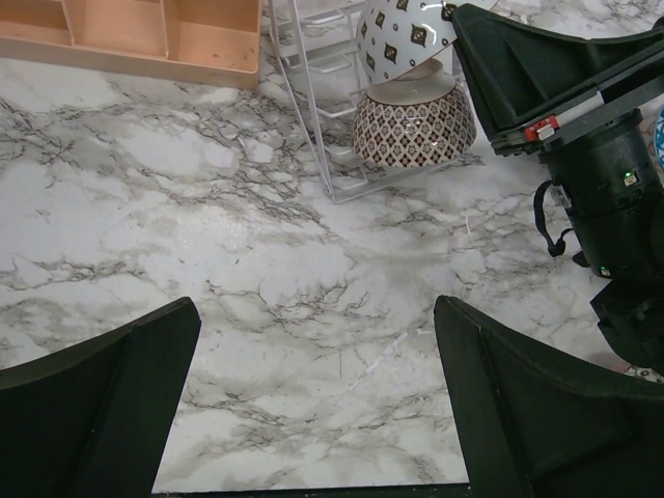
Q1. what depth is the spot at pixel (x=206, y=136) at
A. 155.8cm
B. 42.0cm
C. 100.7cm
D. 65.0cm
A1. B. 42.0cm

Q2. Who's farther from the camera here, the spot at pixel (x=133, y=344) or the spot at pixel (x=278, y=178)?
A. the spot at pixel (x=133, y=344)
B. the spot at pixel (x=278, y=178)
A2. B. the spot at pixel (x=278, y=178)

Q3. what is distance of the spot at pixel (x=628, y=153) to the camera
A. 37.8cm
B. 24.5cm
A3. B. 24.5cm

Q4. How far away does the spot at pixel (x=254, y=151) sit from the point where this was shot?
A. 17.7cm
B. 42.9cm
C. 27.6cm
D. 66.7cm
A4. B. 42.9cm

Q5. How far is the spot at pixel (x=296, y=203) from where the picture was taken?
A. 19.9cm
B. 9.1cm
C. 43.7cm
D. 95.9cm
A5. C. 43.7cm

